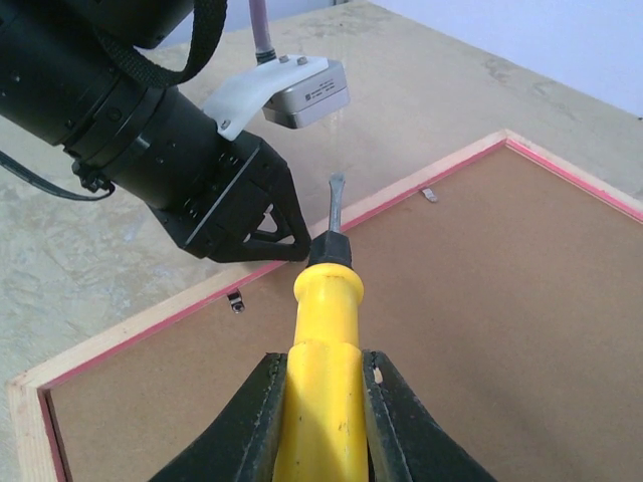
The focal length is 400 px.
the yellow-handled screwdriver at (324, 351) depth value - 84 mm
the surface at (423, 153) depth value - 384 mm
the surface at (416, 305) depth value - 254 mm
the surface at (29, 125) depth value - 156 mm
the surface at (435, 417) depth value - 208 mm
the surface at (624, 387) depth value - 219 mm
